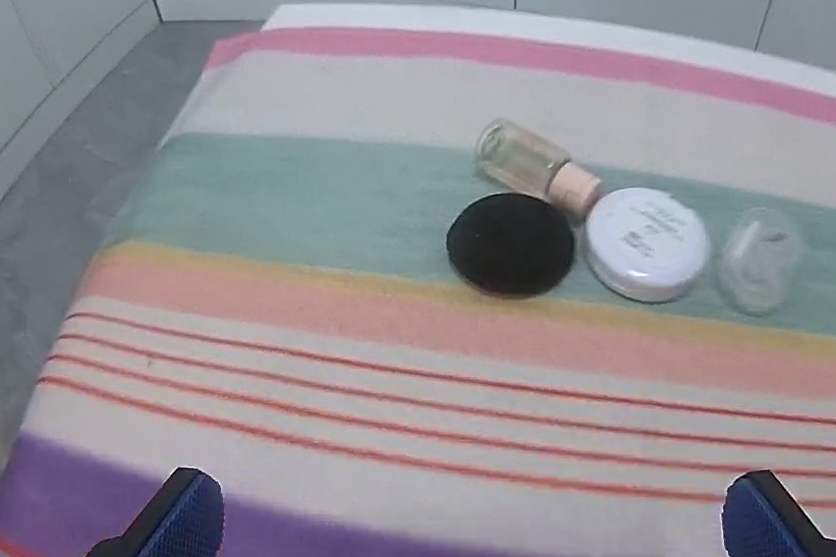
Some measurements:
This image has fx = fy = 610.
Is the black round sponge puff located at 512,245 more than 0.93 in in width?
yes
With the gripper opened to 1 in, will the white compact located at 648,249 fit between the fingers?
no
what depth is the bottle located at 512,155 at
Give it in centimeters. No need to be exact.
28 cm
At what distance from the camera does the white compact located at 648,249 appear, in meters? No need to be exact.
0.25 m
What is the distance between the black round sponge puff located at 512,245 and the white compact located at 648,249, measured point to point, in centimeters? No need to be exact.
6 cm
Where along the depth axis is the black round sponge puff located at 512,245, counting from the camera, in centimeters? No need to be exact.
26 cm
